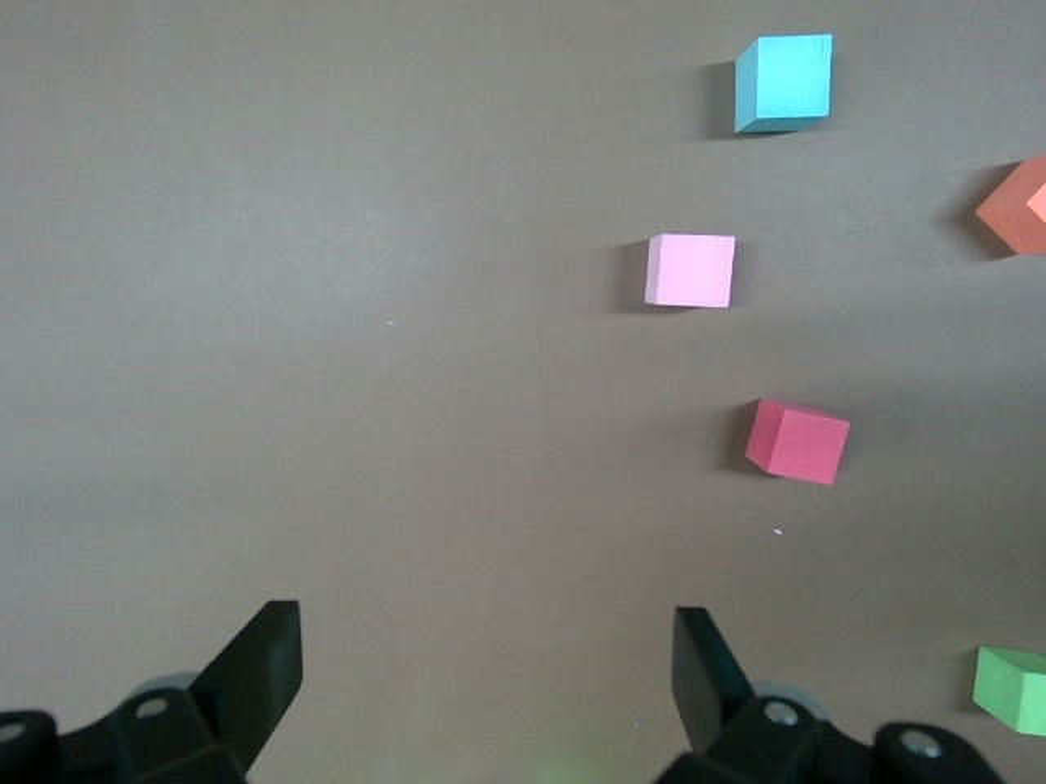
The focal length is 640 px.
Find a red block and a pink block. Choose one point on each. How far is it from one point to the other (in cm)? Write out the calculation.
Red block: pixel (1015, 211), depth ~ 52.8 cm
Pink block: pixel (692, 265), depth ~ 53.4 cm
Gap in the image plane ~ 27.6 cm
Depth gap = 53.4 - 52.8 = 0.6 cm
Distance = sqrt(gap in the image plane**2 + depth gap**2) = sqrt(27.6**2 + 0.6**2) = 27.6 cm
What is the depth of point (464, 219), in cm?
58.4
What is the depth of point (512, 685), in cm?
67.2
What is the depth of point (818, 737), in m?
0.100
